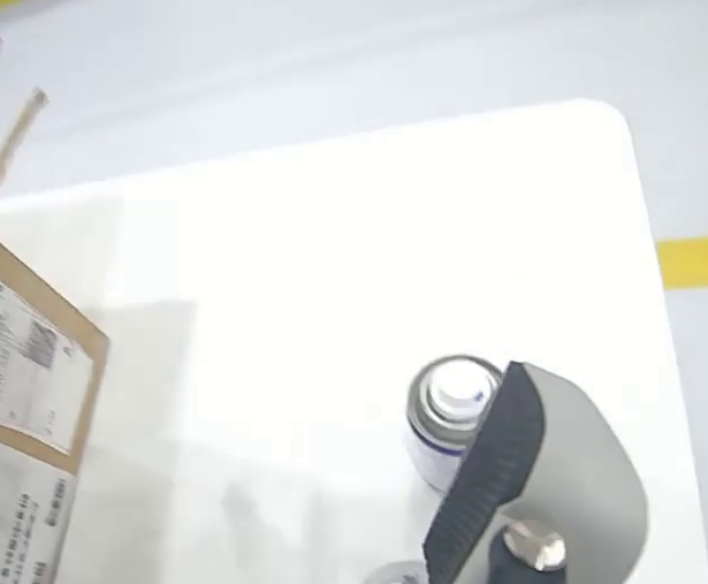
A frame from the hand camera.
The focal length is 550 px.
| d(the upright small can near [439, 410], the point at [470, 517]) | 5.9 in |
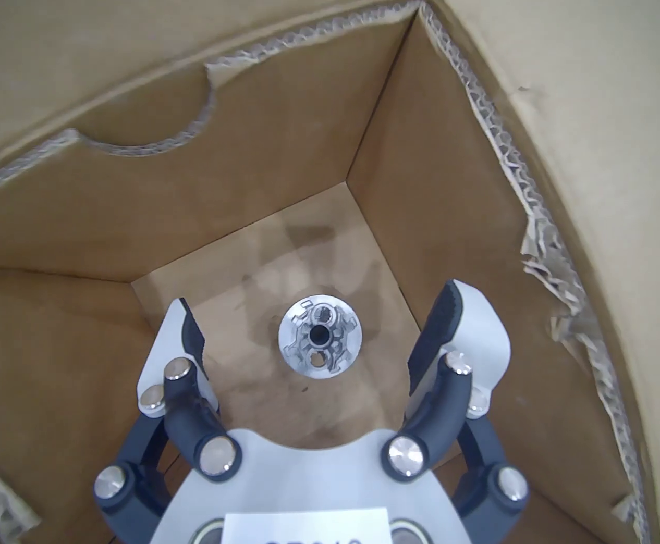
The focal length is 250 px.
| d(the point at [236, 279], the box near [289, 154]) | 4.9 in |
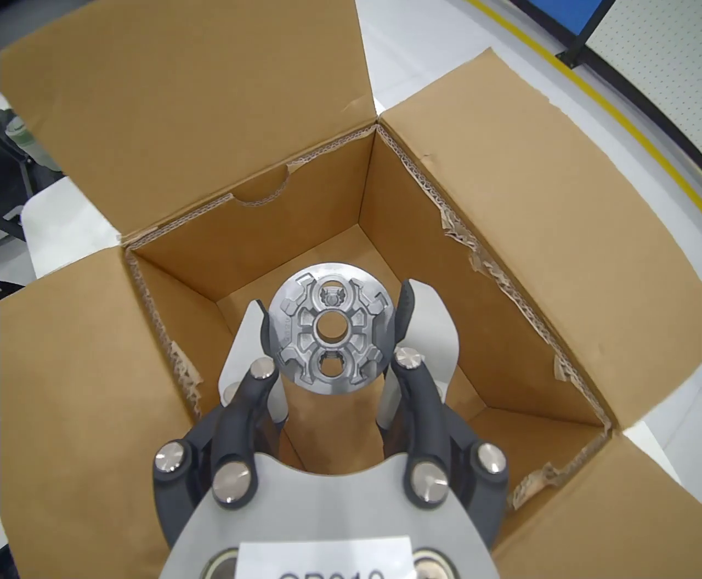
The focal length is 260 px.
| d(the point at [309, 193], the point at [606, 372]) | 11.0 in |
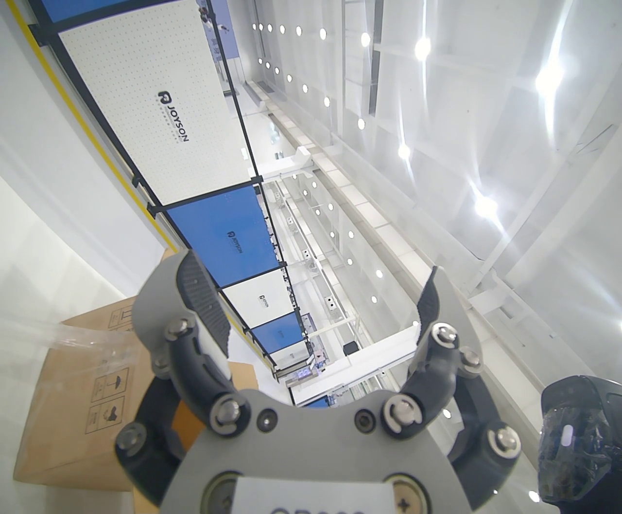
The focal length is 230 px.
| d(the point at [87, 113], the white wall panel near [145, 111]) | 16.6 in |
